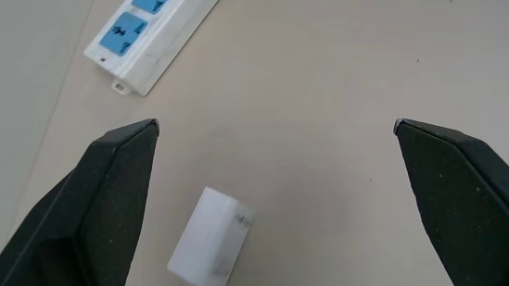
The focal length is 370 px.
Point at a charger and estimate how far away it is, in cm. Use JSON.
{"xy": [211, 237], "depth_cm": 19.0}
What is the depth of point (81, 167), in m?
0.069
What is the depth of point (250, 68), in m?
0.259
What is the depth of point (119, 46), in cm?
27.0
